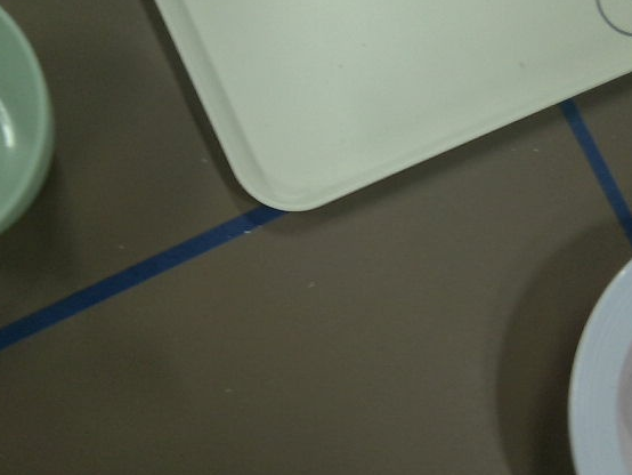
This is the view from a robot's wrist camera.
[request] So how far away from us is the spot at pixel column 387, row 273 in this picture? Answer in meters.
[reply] 0.300 m.
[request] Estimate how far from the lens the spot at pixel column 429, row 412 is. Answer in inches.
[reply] 11.6 in.
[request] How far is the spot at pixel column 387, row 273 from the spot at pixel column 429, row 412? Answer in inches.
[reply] 3.2 in.
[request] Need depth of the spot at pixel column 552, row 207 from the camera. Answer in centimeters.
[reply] 31.7 cm.
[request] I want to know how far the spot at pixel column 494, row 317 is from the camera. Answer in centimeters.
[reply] 30.6 cm.
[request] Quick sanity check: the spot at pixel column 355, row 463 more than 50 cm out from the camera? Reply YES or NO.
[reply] NO.
